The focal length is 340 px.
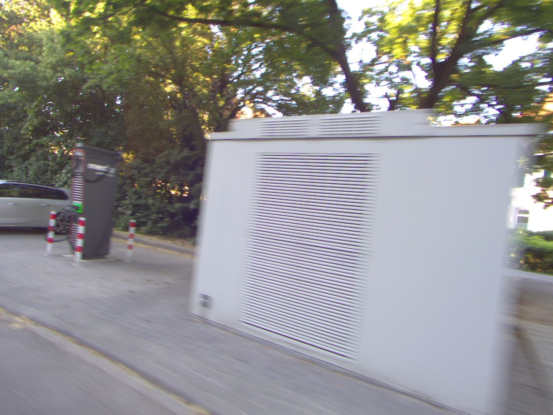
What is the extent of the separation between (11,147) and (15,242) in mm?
11693

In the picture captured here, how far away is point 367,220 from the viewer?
11.1 ft

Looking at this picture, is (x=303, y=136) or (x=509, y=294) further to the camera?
(x=303, y=136)

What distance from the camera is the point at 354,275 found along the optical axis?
3.38 m

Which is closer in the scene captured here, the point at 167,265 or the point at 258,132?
the point at 258,132

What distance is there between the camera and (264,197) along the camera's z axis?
397 centimetres

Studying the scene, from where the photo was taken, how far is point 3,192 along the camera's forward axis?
32.3ft

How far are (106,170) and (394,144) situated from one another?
20.4ft

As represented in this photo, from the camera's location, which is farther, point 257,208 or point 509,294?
point 257,208

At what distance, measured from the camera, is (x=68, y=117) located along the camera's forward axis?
14059mm

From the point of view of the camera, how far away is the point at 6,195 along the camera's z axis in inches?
386

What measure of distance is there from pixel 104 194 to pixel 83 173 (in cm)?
63

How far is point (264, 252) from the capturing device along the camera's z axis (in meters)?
3.91

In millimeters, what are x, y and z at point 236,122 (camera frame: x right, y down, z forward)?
(-493, -999, 4214)

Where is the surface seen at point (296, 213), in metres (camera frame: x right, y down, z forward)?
(0.22, 0.06, 3.77)

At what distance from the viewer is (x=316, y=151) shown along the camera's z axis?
3.70 meters

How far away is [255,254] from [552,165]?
10.7m

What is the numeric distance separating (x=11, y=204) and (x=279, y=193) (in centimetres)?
893

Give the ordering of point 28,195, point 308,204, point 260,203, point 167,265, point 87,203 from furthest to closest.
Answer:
point 28,195 > point 167,265 > point 87,203 > point 260,203 > point 308,204

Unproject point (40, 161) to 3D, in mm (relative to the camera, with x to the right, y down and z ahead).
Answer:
(-10911, -2047, 15296)

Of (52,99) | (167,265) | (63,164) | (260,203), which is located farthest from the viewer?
(63,164)

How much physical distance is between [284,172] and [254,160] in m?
0.44

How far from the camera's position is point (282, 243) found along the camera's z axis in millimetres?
3789
